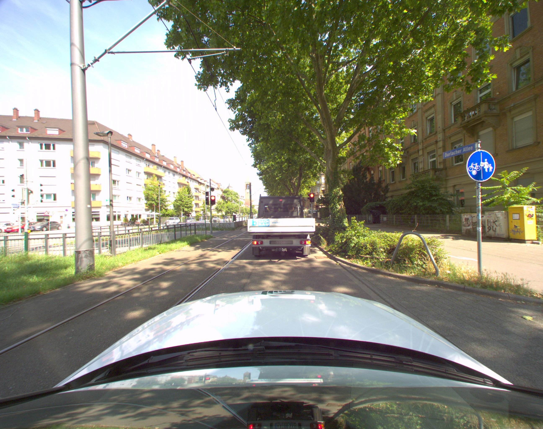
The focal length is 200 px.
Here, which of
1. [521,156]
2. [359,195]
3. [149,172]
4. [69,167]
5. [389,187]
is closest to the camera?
[521,156]

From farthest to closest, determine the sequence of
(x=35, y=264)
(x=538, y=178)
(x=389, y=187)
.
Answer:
1. (x=389, y=187)
2. (x=538, y=178)
3. (x=35, y=264)

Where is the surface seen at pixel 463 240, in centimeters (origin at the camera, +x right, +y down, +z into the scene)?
(795, 114, 856)

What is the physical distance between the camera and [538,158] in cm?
1177

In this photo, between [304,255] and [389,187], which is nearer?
[304,255]

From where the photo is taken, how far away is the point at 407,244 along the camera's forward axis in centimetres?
520

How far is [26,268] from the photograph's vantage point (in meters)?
5.54

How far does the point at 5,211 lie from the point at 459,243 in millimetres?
57770

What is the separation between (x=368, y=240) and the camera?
605 centimetres

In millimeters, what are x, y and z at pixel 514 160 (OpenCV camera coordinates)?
(15398, -3382, 13090)

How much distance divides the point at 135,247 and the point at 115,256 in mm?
3031

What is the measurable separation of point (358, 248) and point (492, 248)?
4767 mm

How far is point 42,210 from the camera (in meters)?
34.5

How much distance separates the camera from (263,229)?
6.33m

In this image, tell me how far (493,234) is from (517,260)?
11.3 feet

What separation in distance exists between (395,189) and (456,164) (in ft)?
28.8

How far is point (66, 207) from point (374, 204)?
48580 millimetres

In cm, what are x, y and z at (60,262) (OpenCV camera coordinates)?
(-632, 142, 596)

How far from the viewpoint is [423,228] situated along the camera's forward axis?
12.9 metres

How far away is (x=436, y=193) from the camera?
13.0 meters

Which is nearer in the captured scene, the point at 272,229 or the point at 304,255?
the point at 272,229

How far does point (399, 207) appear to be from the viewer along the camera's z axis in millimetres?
16356

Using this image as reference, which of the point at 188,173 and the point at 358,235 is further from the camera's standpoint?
the point at 188,173
